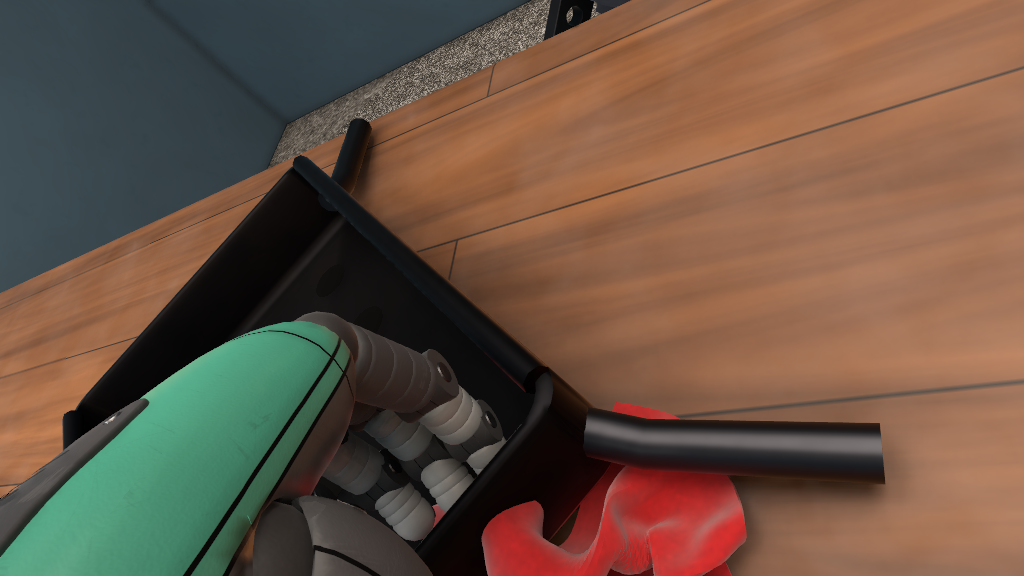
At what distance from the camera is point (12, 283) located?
5.536ft

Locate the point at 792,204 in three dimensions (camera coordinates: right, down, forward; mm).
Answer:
(102, -31, 232)

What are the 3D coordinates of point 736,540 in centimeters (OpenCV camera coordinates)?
(6.2, 6.9, 17.5)

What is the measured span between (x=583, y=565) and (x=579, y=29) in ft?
0.99

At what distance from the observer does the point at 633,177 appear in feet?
0.93

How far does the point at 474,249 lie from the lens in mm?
319

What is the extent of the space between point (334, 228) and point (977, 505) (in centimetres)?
34.0

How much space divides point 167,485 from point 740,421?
0.490 ft

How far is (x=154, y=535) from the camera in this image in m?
0.07

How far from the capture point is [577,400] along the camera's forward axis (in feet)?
0.64

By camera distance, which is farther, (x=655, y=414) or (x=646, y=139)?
(x=646, y=139)

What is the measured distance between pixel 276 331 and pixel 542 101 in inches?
10.38

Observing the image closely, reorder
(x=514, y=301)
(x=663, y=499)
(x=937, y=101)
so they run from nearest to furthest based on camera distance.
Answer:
(x=663, y=499), (x=937, y=101), (x=514, y=301)

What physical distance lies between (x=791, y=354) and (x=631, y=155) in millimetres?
126

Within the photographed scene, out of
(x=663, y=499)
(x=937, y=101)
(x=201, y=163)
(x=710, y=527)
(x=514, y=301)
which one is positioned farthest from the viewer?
(x=201, y=163)

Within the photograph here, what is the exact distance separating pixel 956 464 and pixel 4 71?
231.7cm

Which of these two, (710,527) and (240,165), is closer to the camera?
(710,527)

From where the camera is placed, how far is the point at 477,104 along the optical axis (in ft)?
1.28

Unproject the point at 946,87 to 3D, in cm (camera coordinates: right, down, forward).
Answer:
(15.2, -7.0, 22.2)

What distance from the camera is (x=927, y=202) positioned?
205mm

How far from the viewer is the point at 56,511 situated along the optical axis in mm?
77

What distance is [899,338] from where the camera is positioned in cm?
18.8

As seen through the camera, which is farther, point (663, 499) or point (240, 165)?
point (240, 165)
